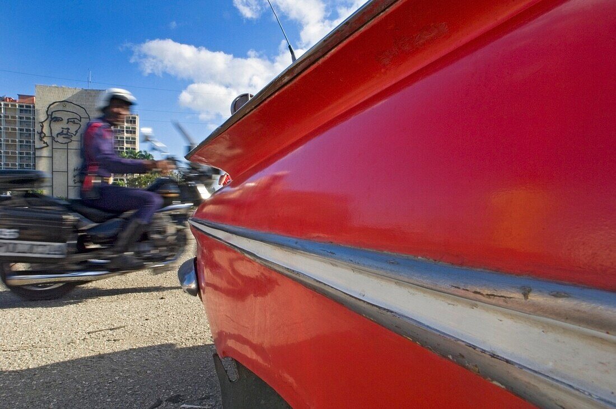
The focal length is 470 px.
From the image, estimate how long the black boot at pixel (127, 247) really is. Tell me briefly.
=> around 41 cm
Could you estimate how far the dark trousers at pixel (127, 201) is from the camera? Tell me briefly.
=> 357 cm from the camera.
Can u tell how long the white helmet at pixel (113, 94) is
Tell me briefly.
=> Best guess, 28 cm.
